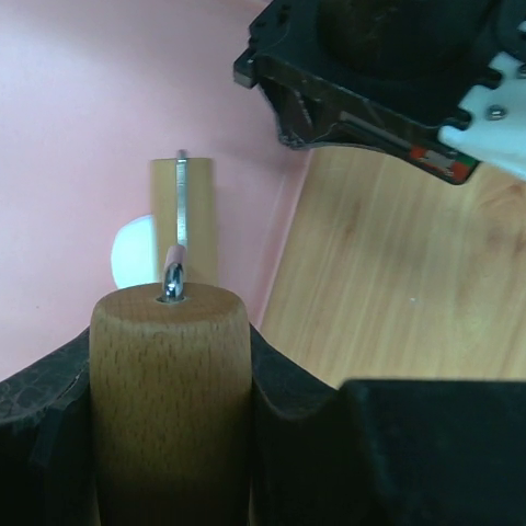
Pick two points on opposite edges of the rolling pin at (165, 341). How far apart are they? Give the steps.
Real size ≈ 2.9 cm
Edge pixels: (90, 341), (249, 341)
Size in the image = 249 - 90 = 159 px
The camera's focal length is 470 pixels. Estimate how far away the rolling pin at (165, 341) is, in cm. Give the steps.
Distance from the camera = focal length × real size / size in the image = 470 × 2.9 / 159 = 8.6 cm
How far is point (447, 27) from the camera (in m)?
0.143
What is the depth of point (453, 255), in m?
0.312
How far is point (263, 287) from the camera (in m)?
0.292
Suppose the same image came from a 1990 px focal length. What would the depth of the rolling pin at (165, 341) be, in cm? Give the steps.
Distance from the camera = focal length × real size / size in the image = 1990 × 2.9 / 159 = 36.3 cm
